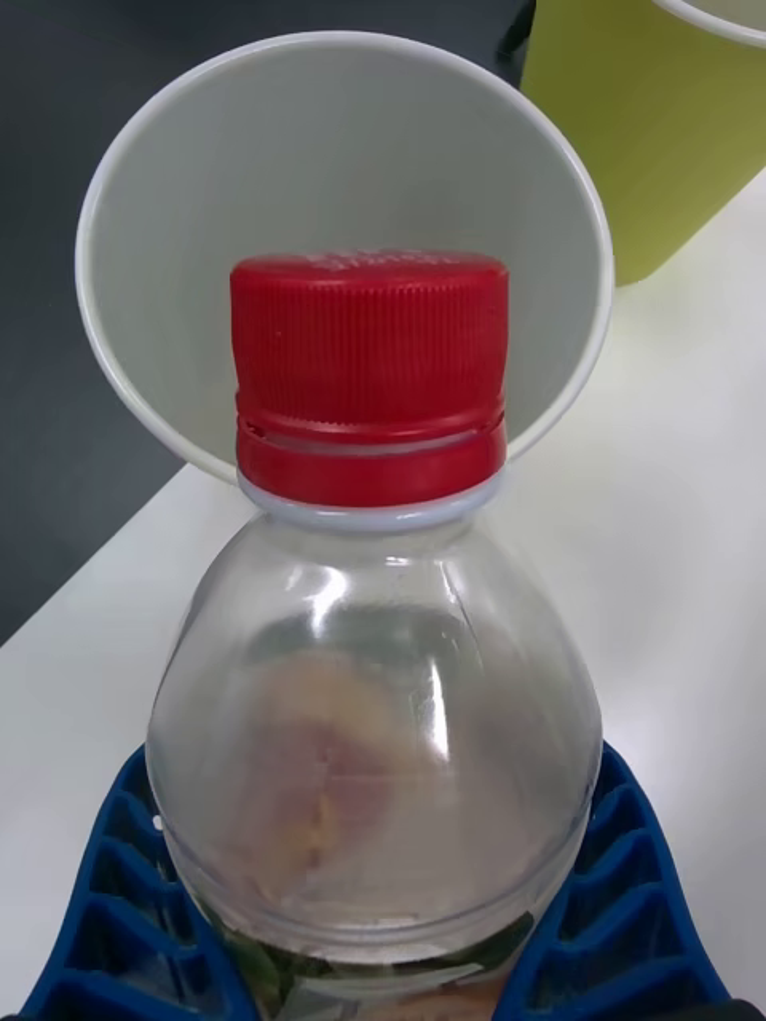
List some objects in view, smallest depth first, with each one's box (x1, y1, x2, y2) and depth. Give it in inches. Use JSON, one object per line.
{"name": "white cup", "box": [77, 32, 613, 482], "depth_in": 12.1}
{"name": "green cup", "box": [522, 0, 766, 284], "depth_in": 12.8}

